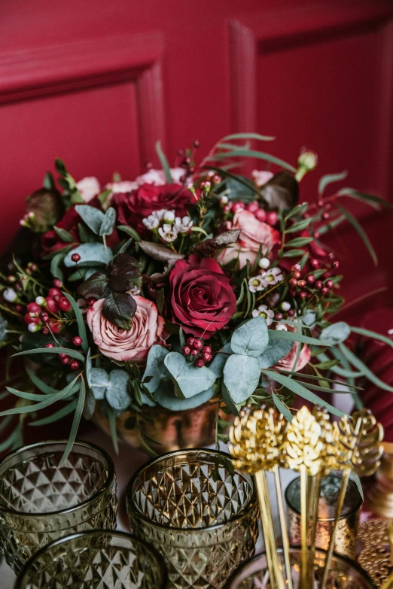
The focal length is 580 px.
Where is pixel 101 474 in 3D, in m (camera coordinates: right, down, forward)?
(-0.09, 0.16, 0.52)

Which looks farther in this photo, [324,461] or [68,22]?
[68,22]

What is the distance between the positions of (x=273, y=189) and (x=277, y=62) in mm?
492

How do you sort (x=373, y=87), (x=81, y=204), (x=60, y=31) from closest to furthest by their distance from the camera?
(x=81, y=204)
(x=60, y=31)
(x=373, y=87)

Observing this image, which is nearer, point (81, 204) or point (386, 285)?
point (81, 204)

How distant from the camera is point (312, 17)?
3.45ft

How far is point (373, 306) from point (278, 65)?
0.60 m

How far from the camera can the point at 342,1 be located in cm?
110

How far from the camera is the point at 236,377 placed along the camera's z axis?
1.65 feet

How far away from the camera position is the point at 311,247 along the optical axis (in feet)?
2.04

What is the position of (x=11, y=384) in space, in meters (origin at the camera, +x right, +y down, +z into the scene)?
(-0.22, 0.11, 0.70)

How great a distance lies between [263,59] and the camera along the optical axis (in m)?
1.02

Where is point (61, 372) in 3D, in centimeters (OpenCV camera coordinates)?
(-13, 8, 58)

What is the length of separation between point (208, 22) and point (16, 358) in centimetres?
58

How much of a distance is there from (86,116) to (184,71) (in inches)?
8.0

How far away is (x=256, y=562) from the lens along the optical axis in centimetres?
36

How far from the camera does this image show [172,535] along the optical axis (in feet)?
1.36

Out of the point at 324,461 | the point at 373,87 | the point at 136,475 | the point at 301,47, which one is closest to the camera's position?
the point at 324,461

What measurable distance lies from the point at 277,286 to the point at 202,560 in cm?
25

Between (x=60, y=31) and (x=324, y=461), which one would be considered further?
(x=60, y=31)

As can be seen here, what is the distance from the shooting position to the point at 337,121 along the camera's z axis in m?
1.22

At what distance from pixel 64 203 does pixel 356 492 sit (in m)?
0.43

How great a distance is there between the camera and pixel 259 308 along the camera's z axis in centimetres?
54
